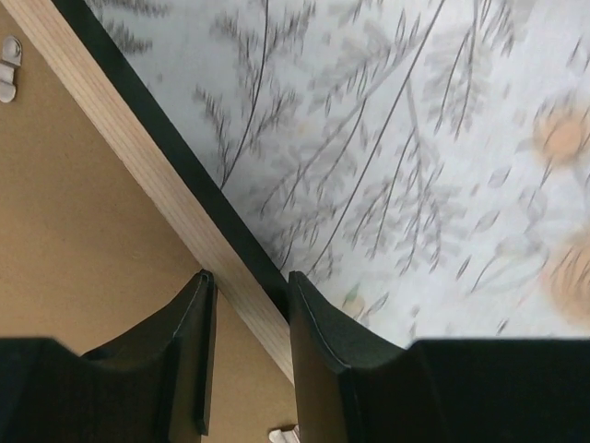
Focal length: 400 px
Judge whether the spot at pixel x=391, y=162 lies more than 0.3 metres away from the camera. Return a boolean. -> False
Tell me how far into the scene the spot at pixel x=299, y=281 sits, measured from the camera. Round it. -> About 0.13 metres
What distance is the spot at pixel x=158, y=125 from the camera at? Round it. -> About 0.14 metres
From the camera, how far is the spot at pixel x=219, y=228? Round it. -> About 0.14 metres
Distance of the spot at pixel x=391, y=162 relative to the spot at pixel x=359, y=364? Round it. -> About 0.11 metres
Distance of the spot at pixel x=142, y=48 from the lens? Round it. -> About 0.14 metres
